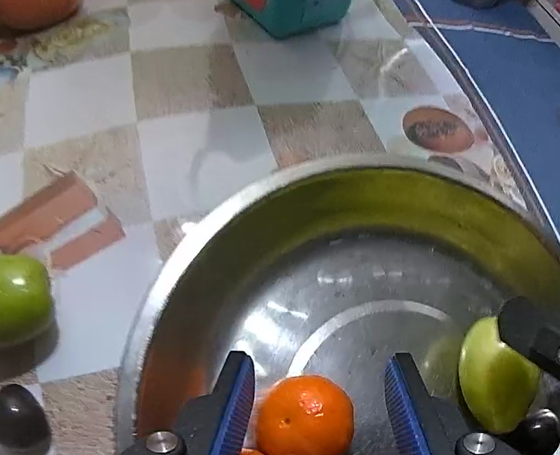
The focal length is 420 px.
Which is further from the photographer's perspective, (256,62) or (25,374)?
(256,62)

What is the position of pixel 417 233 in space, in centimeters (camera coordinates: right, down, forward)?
(6.9, 0.3, 20.5)

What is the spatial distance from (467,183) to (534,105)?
0.18 m

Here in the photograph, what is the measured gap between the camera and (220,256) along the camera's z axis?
0.537 feet

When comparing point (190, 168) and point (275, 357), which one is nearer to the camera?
point (275, 357)

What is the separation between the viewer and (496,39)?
1.096 feet

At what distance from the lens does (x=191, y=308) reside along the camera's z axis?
0.15 metres

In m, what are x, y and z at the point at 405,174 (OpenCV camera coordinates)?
(0.059, -0.025, 0.191)

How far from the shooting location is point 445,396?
176mm

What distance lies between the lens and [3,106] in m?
0.21

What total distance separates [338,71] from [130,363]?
215 millimetres

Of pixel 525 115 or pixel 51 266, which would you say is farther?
pixel 525 115

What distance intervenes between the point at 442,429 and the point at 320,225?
12.5cm

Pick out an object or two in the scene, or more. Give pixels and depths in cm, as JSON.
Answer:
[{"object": "green pear-shaped fruit", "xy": [497, 376], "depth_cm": 15.1}, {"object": "small dark fruit", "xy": [539, 431], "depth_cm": 15.3}, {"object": "top orange", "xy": [305, 421], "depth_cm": 13.5}, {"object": "steel bowl", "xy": [281, 194], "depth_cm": 17.5}]

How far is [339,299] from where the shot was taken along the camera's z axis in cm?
19.0

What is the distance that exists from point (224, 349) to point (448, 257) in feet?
0.40

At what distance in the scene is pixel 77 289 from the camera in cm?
17.2

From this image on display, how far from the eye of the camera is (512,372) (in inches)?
5.87
